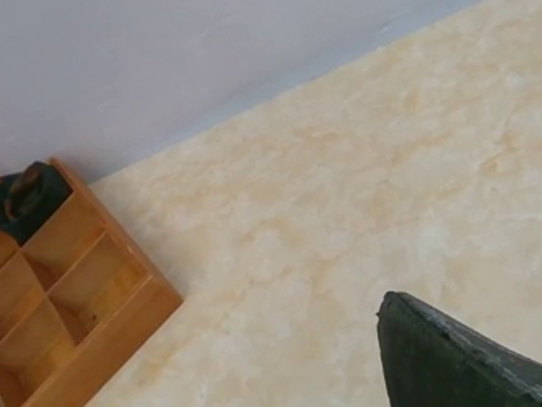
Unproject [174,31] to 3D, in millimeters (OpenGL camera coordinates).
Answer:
(-92, 162, -658)

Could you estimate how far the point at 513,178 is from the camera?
20.80 inches

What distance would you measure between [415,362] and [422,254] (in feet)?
1.339

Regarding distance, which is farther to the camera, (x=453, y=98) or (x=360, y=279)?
(x=453, y=98)

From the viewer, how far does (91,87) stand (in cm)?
69.8

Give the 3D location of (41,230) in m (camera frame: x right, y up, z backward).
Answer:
(-0.234, -0.027, -0.692)

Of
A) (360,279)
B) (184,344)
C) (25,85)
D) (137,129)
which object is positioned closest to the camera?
(360,279)

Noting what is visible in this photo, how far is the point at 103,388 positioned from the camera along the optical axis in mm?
602

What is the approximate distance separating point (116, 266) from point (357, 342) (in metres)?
0.257

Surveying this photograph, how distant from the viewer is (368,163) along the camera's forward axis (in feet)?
1.970

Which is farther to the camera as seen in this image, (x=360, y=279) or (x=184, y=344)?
(x=184, y=344)

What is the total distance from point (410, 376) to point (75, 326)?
0.542 metres

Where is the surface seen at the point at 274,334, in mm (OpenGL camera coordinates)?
(1, -102, -550)

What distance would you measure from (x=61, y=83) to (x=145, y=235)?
0.176 meters

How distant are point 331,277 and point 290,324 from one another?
4.8cm

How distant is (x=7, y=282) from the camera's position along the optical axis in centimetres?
69.8

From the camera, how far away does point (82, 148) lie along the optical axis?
0.761 m

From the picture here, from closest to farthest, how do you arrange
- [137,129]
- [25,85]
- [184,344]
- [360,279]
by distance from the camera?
[360,279], [184,344], [25,85], [137,129]

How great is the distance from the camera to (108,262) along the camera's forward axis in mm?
653

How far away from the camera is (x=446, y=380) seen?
0.116 metres

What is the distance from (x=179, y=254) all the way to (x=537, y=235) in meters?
0.306

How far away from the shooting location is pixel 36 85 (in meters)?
0.692

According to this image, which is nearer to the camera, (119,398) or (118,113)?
(119,398)
